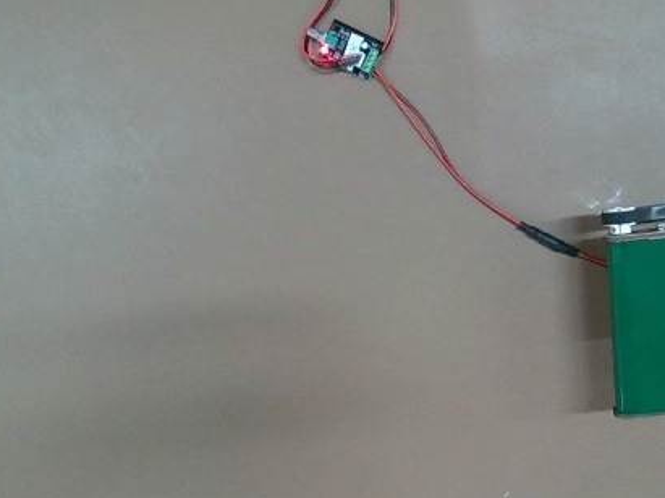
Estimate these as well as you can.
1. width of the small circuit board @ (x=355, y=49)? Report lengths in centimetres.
3.4 centimetres
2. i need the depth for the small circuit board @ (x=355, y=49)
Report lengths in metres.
0.543 metres
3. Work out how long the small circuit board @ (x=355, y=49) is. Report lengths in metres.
0.051 metres
